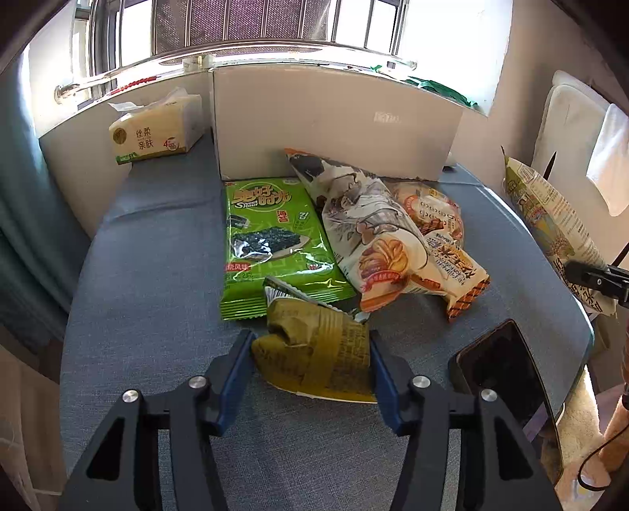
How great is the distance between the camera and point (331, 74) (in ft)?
0.53

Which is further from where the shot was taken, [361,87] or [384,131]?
[384,131]

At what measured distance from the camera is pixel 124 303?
0.13m

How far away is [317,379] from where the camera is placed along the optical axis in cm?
9.4

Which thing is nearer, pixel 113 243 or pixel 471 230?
pixel 113 243

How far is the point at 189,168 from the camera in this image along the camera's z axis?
0.25 metres

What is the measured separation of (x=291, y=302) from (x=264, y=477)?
87 mm

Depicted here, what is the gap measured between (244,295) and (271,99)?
17.2 cm

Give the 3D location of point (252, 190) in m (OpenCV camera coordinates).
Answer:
(-0.049, -0.070, 0.194)

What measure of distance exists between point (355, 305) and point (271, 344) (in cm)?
6.7

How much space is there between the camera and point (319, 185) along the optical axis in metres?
0.17

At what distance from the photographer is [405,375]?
7.9 centimetres

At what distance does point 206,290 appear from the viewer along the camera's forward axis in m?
0.14

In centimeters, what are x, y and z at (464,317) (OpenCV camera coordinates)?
(11.4, 3.3, 15.0)

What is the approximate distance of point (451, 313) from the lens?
0.14 m

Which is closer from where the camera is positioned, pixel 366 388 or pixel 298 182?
pixel 366 388

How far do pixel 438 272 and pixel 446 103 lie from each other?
0.22 m
